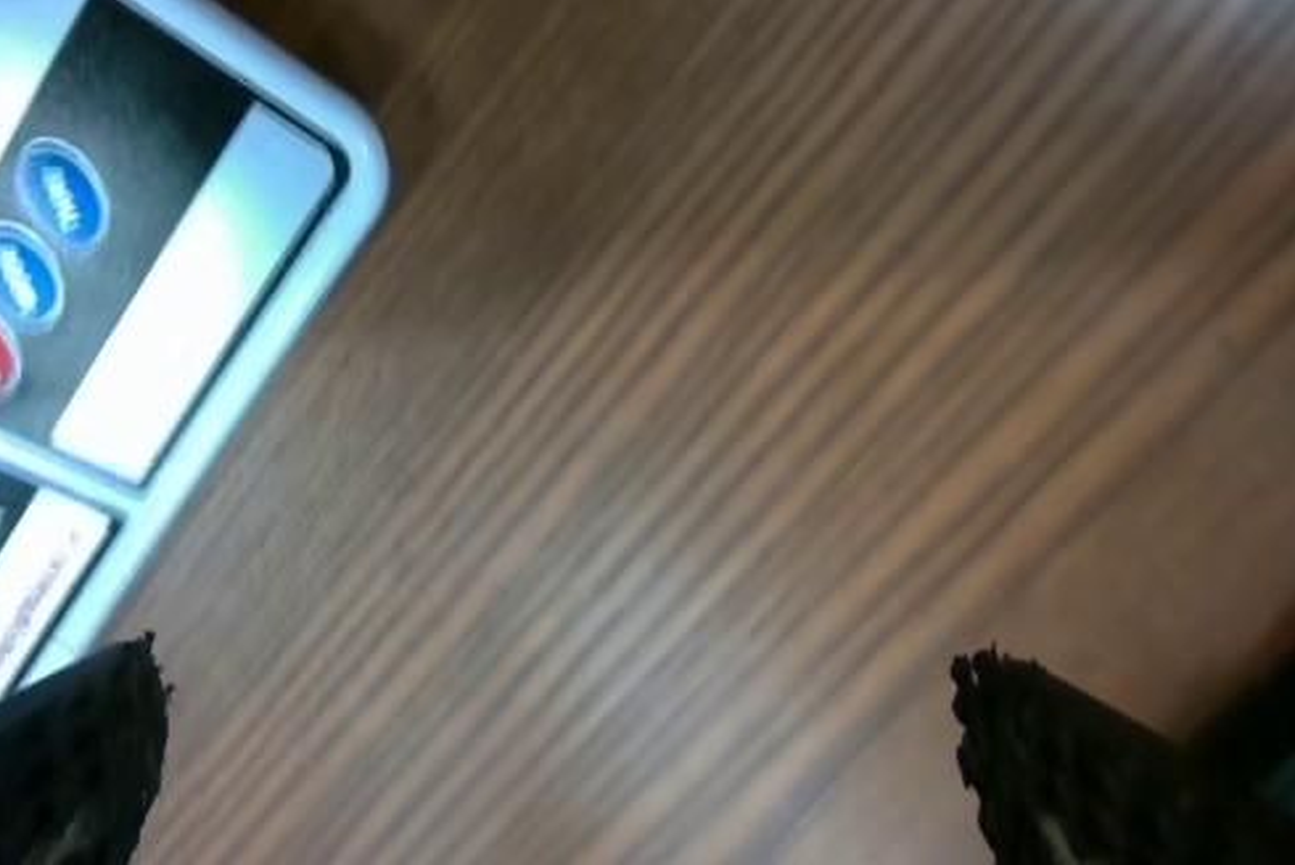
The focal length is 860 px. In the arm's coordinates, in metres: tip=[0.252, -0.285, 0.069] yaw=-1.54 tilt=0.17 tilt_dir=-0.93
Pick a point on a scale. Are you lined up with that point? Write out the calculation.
Scale: pixel (62, 189)
Where the gripper would land: (523, 421)
Gap right in the picture ≈ -0.068 m
Gap up in the picture ≈ 0.048 m
Picture right, in the arm's axes = (cos(yaw), sin(yaw)) = (cos(-1.54), sin(-1.54)) = (0.031, -1.000)
Picture up, in the arm's axes = (-sin(yaw), cos(yaw)) = (1.000, 0.031)
Move = gap right × picture right + gap up × picture up = -0.068 × (0.031, -1.000) + 0.048 × (1.000, 0.031) = (0.046, 0.069) m
Goal = tip + move = (0.252, -0.285) + (0.046, 0.069) = (0.298, -0.216) m
Distance to move = √(0.046² + 0.069²) = 0.083 m
Lined up (within 0.02 m)? 0.083 ≥ 0.02, so no
